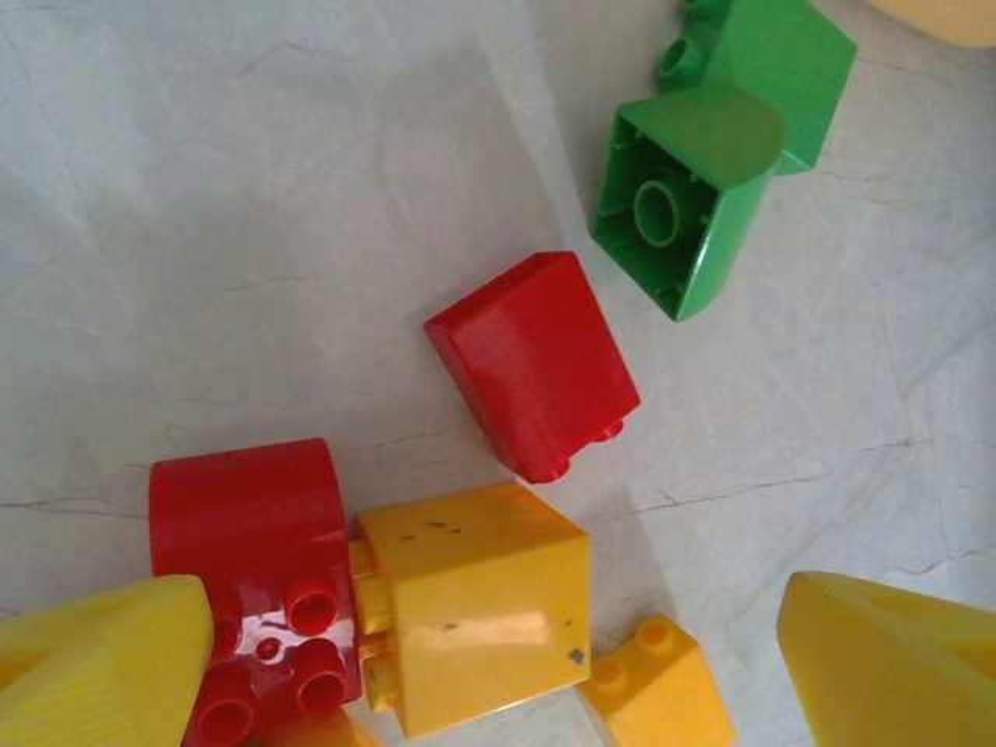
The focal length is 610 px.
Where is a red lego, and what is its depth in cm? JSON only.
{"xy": [526, 349], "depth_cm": 12.1}
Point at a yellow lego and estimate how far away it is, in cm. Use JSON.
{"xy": [469, 579], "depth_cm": 10.6}
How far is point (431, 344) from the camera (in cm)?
12.9
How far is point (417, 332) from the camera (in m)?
0.128
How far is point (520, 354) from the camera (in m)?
0.121
